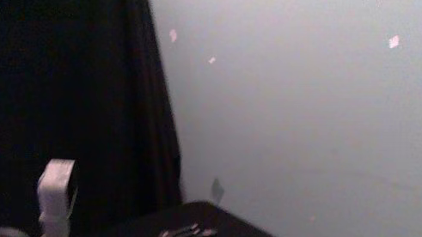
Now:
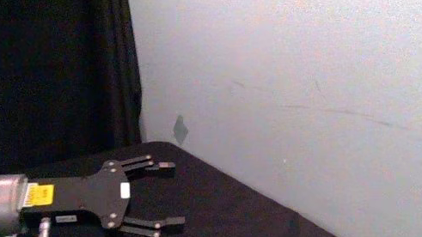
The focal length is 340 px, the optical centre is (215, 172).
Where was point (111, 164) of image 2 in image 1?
[165, 234]
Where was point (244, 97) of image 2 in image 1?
[273, 163]
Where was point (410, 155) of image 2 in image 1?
[421, 212]
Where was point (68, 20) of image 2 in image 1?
[117, 103]
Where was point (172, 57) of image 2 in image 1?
[207, 129]
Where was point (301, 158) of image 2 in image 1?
[327, 215]
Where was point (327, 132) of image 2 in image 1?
[348, 193]
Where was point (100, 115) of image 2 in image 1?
[145, 180]
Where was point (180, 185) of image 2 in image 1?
out of view
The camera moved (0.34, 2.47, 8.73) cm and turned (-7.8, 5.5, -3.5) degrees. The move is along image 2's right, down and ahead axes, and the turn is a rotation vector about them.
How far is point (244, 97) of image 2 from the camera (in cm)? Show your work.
In image 1: (273, 163)
Lens distortion: small
With the camera's turn undone = (273, 163) rotated by (7.8, -5.5, 3.5) degrees = (242, 119)
Shift in y = 119 - 97 = 22 px
Pixels from centre = 119 - 172 = -53 px
Depth = (focal length * move down - pixels from centre * move ahead) / shift = (340 * 2.47 - (-53) * 8.73) / 22 = (839.8 - (-462.69)) / 22 = 1302.49 / 22 = 59.2 cm
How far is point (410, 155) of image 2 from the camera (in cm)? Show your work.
In image 1: (421, 212)
Lens distortion: small
With the camera's turn undone = (421, 212) rotated by (7.8, -5.5, 3.5) degrees = (376, 175)
Shift in x = 376 - 410 = -34 px
Pixels from centre = 376 - 215 = 161 px
Depth = (focal length * move right - pixels from centre * move ahead) / shift = (340 * 0.34 - 161 * 8.73) / (-34) = (115.6 - 1405.53) / (-34) = -1289.93 / (-34) = 37.9 cm
